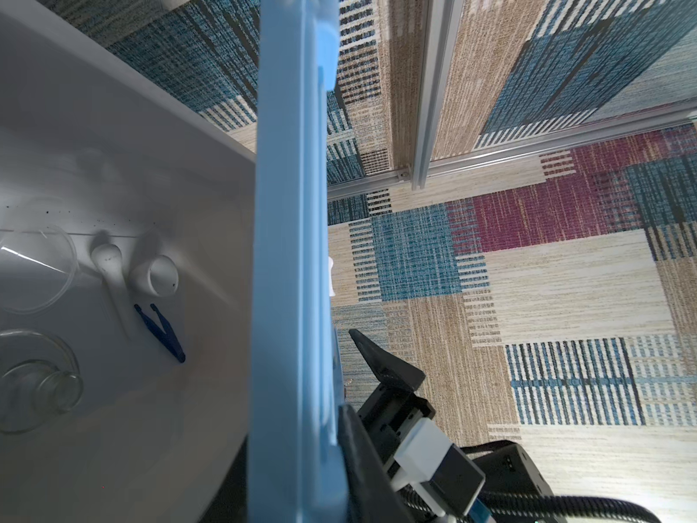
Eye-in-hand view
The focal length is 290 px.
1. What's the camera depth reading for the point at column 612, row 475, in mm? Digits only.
682
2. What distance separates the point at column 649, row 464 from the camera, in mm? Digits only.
673
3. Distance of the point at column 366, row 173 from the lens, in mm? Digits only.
780
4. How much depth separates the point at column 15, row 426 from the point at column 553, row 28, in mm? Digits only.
226
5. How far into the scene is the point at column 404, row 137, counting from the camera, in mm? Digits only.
636
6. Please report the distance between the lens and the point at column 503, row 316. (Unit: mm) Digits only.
738
